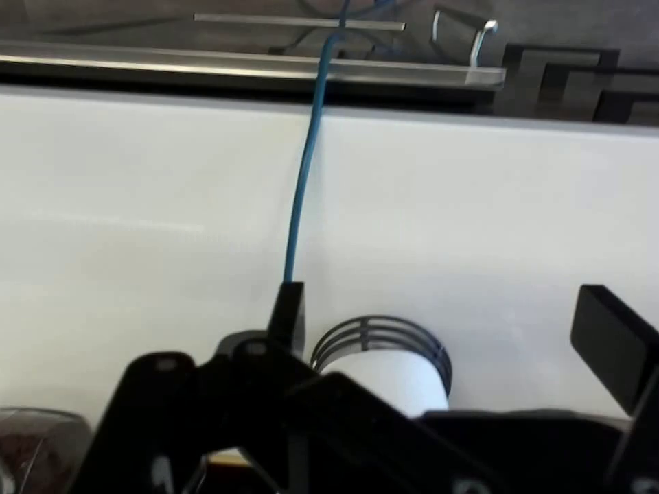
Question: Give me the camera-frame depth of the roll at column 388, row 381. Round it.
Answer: 48 centimetres

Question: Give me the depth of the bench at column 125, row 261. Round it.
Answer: 56 centimetres

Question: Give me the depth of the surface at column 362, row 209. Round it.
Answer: 50 centimetres

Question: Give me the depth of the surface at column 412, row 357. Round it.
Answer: 52 centimetres

